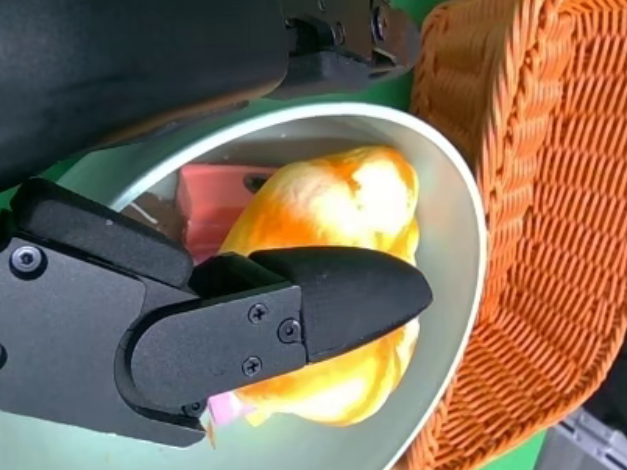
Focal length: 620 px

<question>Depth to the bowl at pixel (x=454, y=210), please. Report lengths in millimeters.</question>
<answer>243 mm.</answer>
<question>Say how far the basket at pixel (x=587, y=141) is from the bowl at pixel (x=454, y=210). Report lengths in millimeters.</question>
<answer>188 mm.</answer>
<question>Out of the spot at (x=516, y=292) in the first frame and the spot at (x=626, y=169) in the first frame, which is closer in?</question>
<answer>The spot at (x=626, y=169) in the first frame.</answer>
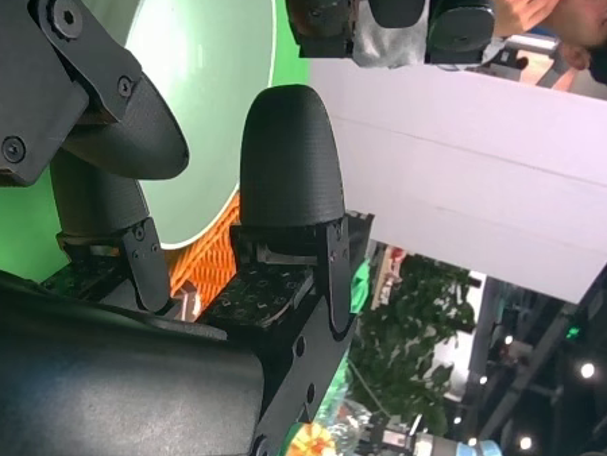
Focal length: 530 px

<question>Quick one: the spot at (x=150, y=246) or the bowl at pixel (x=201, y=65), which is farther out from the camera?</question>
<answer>The bowl at pixel (x=201, y=65).</answer>
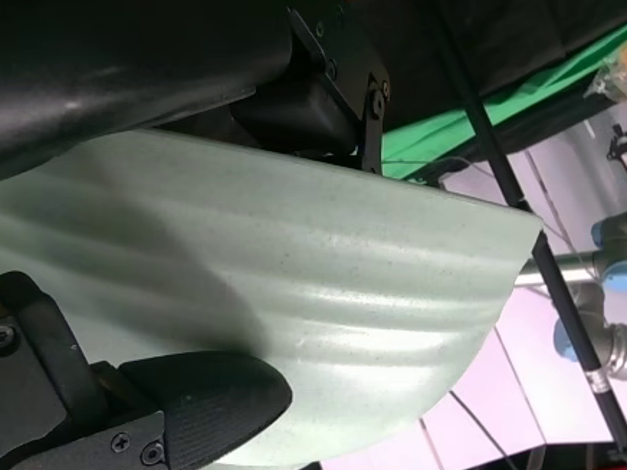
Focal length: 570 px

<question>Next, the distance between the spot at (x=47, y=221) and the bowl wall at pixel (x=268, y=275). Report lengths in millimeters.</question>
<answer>45 mm.</answer>
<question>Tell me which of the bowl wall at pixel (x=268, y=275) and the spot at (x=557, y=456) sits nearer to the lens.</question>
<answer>The bowl wall at pixel (x=268, y=275).</answer>
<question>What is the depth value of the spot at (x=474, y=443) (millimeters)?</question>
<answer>2061 mm.</answer>
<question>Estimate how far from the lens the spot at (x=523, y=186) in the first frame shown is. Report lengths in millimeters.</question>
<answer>405 mm.</answer>
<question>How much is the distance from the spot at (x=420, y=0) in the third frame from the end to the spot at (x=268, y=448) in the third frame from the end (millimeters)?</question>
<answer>229 mm.</answer>
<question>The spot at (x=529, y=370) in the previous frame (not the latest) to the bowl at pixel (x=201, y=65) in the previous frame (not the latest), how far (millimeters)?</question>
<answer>6049 mm.</answer>
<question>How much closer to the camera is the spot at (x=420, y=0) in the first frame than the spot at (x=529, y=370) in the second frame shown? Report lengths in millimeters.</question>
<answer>5382 mm.</answer>
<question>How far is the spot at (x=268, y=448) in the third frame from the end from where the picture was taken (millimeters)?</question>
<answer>288 mm.</answer>
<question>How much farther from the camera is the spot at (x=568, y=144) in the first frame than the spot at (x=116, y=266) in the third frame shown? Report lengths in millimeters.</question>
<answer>282 mm.</answer>
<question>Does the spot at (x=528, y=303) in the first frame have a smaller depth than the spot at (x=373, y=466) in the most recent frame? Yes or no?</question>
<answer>Yes.</answer>
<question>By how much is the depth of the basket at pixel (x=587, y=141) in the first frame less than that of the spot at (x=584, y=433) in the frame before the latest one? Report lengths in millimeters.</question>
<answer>4549 mm.</answer>
